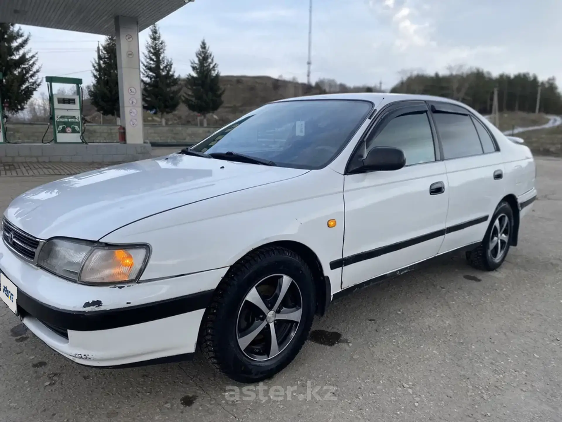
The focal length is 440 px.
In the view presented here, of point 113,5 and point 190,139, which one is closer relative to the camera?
point 113,5

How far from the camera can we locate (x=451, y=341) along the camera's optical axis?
9.80 ft

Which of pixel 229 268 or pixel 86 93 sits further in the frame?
pixel 86 93

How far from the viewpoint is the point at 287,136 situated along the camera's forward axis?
321 centimetres

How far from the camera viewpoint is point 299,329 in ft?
8.52

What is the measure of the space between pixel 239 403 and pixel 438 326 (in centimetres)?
165

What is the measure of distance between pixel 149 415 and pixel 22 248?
3.48ft

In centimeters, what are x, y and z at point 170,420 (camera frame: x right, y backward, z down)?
(-53, -215, 102)

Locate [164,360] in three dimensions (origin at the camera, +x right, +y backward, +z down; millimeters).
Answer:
(-554, -2113, 712)

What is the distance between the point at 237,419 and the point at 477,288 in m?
2.69

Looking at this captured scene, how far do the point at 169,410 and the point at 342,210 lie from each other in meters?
1.44

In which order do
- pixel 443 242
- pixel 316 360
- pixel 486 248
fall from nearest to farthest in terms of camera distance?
pixel 316 360, pixel 443 242, pixel 486 248

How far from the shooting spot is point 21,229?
2279mm

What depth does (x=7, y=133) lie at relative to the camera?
53.0 ft

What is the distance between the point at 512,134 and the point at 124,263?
1262 inches

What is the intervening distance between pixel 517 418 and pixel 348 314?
137cm

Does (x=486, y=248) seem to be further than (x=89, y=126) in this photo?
No

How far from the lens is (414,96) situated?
12.0ft

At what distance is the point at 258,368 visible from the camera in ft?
7.97

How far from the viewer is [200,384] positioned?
246cm

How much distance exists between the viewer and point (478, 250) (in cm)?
425

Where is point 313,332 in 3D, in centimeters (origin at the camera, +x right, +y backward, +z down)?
(23, -308, 85)

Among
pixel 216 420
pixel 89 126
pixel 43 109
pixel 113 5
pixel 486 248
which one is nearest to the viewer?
pixel 216 420
